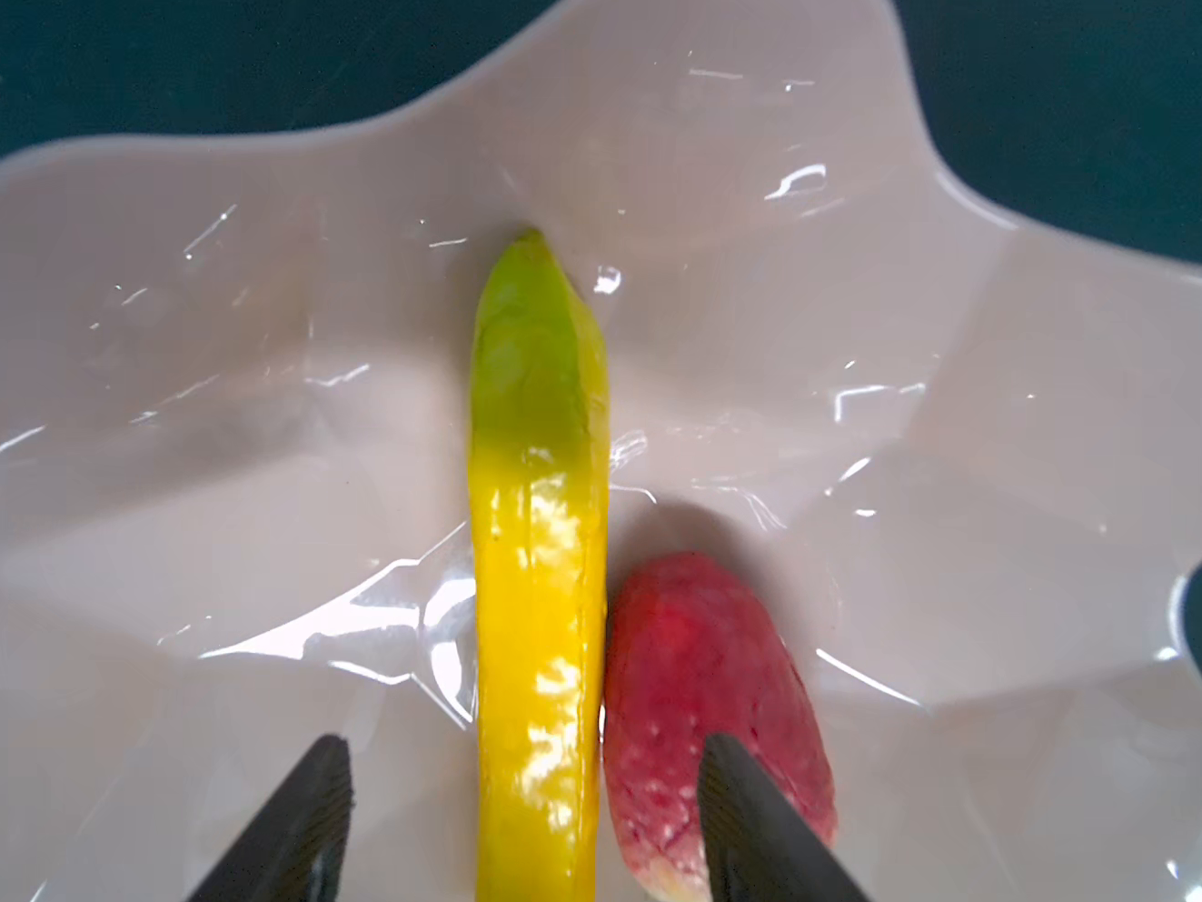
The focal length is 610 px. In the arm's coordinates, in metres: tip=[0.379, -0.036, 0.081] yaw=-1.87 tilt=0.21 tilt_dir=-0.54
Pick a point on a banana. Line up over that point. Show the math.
Banana: at (536, 565)
Going straight down, the gripper lands at: (518, 665)
Error right in the picture ≈ 0.004 m
Error up in the picture ≈ 0.021 m
Picture right, in the arm's axes = (cos(yaw), sin(yaw)) = (cos(-1.87), sin(-1.87)) = (-0.295, -0.956)
Picture up, in the arm's axes = (-sin(yaw), cos(yaw)) = (0.956, -0.295)
Move = error right × picture right + error up × picture up = 0.004 × (-0.295, -0.956) + 0.021 × (0.956, -0.295) = (0.019, -0.010) m
Target = tip + move = (0.379, -0.036) + (0.019, -0.010) = (0.398, -0.046) m
Length of the move = √(0.019² + (-0.010)²) = 0.021 m
Lined up before moving (within 0.02 m)? 0.021 ≥ 0.02, so no
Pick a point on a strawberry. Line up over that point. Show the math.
Strawberry: at (699, 660)
Going straight down, the gripper lands at: (518, 665)
Error right in the picture ≈ 0.039 m
Error up in the picture ≈ -0.006 m
Picture right, in the arm's axes = (cos(yaw), sin(yaw)) = (cos(-1.87), sin(-1.87)) = (-0.295, -0.956)
Picture up, in the arm's axes = (-sin(yaw), cos(yaw)) = (0.956, -0.295)
Move = error right × picture right + error up × picture up = 0.039 × (-0.295, -0.956) + (-0.006) × (0.956, -0.295) = (-0.017, -0.036) m
Target = tip + move = (0.379, -0.036) + (-0.017, -0.036) = (0.362, -0.072) m
Length of the move = √((-0.017)² + (-0.036)²) = 0.040 m
Lined up before moving (within 0.02 m)? 0.040 ≥ 0.02, so no
